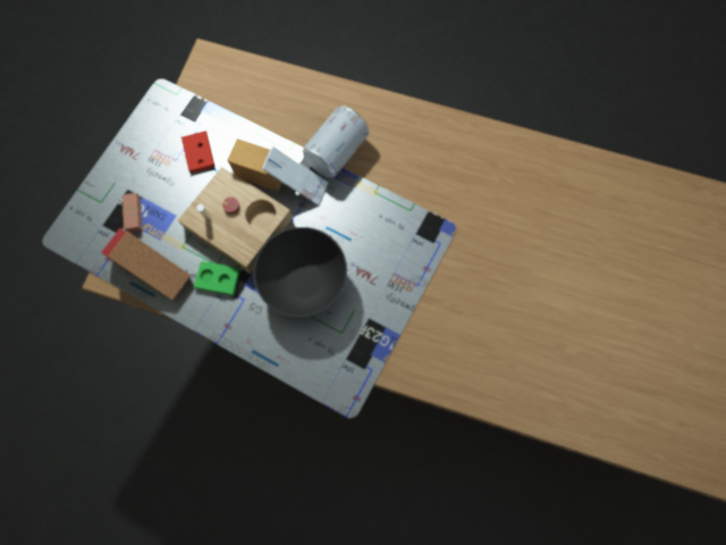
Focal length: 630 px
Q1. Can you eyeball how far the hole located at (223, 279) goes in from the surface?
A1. Roughly 0.009m.

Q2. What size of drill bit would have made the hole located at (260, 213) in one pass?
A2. Roughly 0.054m.

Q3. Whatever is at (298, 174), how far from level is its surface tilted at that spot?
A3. Roughly 42°.

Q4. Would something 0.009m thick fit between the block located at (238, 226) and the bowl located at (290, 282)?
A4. Yes.

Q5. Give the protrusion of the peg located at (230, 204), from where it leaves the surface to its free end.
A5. Roughly 0.010m.

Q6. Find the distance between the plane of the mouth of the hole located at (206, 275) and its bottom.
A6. Roughly 0.007m.

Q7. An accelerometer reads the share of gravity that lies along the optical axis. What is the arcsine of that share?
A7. Roughly 74°.

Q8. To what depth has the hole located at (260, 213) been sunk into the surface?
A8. Roughly 0.023m.

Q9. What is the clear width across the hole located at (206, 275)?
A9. Roughly 0.024m.

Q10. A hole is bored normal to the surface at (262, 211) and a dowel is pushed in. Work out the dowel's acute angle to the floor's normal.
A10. Roughly 1°.

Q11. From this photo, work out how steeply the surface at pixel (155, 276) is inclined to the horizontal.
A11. Roughly 26°.

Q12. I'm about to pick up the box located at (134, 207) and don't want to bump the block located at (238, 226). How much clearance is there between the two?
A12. Roughly 0.074m.

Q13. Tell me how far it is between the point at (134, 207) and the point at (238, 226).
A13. Roughly 0.199m.

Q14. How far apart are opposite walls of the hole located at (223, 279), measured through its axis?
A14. Roughly 0.020m.

